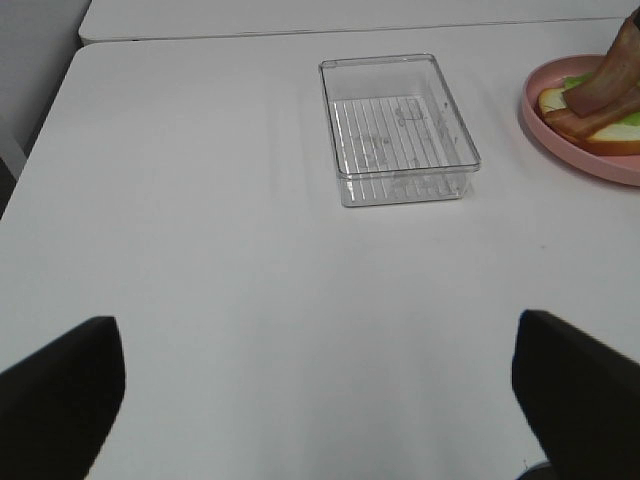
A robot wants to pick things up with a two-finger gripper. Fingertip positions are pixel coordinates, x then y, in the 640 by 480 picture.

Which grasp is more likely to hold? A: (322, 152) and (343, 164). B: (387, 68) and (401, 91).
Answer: B

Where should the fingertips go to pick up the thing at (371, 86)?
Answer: [[316, 137], [342, 133]]

